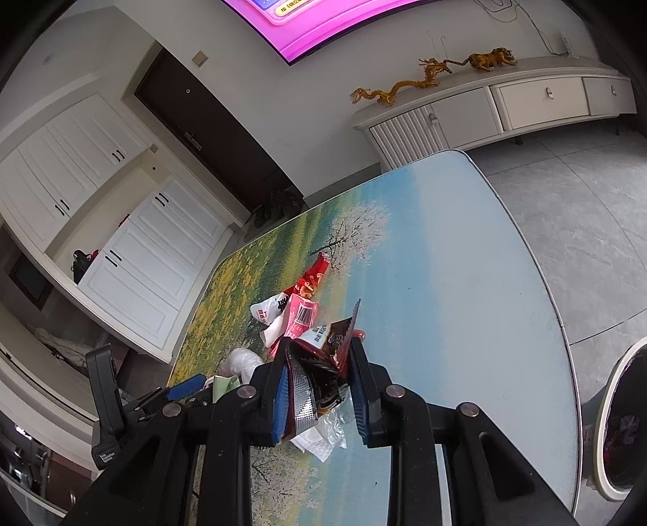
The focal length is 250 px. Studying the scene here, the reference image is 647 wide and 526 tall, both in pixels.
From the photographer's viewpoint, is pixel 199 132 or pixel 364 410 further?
pixel 199 132

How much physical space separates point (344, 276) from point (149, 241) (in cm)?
200.8

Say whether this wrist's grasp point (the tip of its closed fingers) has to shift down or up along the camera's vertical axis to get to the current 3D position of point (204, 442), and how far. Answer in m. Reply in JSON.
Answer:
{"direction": "down", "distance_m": 0.017}

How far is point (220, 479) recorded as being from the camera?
42 mm

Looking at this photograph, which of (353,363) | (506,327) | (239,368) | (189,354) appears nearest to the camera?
(353,363)

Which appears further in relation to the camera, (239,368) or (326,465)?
(239,368)

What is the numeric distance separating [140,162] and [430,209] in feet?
8.85

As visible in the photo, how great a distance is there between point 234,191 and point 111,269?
4.751 ft

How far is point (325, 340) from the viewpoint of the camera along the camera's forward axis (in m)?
0.11

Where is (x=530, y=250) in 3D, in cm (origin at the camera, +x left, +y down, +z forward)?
(-17.8, -2.7, 15.2)

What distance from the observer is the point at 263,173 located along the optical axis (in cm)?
209.2

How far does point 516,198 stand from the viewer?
26.33 inches

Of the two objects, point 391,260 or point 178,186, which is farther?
point 178,186

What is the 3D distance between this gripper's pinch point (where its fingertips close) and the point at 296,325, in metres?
0.12

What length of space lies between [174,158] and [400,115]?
203.9 centimetres

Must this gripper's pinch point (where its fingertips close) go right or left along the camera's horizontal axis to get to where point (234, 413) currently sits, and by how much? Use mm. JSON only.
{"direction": "left", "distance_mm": 28}

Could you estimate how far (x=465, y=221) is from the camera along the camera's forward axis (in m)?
0.21

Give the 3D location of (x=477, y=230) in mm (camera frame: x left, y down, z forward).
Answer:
(-151, -49, 200)

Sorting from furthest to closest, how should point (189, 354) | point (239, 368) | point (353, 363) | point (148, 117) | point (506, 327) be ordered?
point (148, 117)
point (189, 354)
point (239, 368)
point (506, 327)
point (353, 363)

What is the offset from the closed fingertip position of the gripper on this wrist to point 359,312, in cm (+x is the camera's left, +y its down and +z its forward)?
(-3.7, -0.7, 10.5)

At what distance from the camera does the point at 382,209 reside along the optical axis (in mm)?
310

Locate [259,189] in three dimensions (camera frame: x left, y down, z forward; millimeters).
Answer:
(585, -893, 2262)

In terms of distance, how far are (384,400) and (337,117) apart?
4.423 ft

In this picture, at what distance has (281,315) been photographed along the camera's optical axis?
25.8cm

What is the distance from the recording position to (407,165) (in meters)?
0.34

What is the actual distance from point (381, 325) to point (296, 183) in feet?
4.81

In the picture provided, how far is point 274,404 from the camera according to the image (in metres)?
0.07
